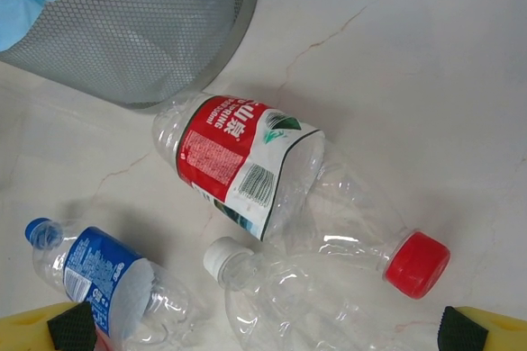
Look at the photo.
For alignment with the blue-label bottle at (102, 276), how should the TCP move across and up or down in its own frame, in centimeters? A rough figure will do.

left by 13 / down by 12

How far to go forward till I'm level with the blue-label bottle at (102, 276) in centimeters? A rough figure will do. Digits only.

16

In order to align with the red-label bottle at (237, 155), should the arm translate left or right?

left

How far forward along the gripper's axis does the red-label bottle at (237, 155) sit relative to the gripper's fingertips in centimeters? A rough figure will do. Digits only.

16

